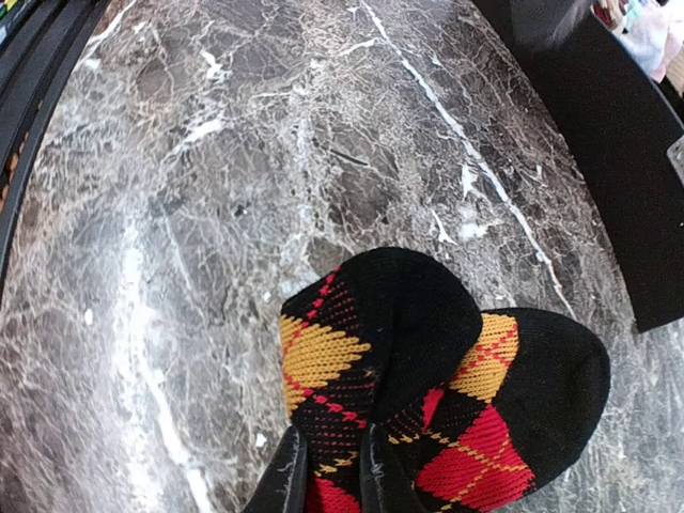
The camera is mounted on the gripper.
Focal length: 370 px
A string stretched from point <91, 299> to point <52, 439> would measure 5.1 centimetres.
In the comparison between point <175, 377> and point <408, 182>, the closer to the camera is point <175, 377>.
Between point <233, 140> and point <91, 299>, the one that lies farther from the camera is point <233, 140>.
The scene depth at point <52, 439> is 8.5 centimetres.
Of point <276, 414> and point <294, 439>, the more remote from the camera is point <276, 414>.
